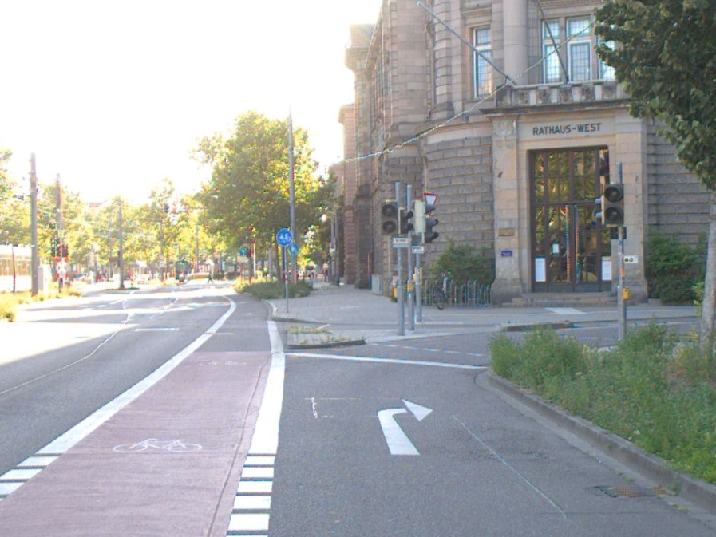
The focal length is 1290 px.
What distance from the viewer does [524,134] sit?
4722cm

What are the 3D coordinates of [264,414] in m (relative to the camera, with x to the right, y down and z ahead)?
(-1.06, 1.58, 14.68)

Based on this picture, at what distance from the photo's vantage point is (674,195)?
152ft

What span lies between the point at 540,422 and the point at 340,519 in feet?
19.7

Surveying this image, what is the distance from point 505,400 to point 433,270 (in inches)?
1273

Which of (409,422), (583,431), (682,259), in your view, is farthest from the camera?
(682,259)

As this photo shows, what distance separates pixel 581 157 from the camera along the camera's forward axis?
56.5 meters

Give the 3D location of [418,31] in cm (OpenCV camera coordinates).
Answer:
(271, -1007, 5731)

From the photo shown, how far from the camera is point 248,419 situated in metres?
14.2

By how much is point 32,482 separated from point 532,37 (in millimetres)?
41116

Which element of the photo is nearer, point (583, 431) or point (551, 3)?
point (583, 431)

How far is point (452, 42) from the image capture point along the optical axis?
50.8 m

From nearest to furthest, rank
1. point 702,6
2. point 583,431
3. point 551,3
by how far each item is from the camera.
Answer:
1. point 583,431
2. point 702,6
3. point 551,3

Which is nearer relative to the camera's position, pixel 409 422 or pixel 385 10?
pixel 409 422

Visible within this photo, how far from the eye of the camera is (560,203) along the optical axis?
47.2 metres

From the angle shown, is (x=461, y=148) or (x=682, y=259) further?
(x=461, y=148)

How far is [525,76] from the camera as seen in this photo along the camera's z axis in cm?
4844

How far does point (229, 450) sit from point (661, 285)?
35.1 metres

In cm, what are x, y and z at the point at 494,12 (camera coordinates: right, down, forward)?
(526, -939, 4937)

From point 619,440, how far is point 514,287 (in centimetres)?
3598

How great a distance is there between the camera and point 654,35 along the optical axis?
15.5 metres

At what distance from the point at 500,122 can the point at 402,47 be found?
11.3 meters

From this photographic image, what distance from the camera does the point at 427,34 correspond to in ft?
180
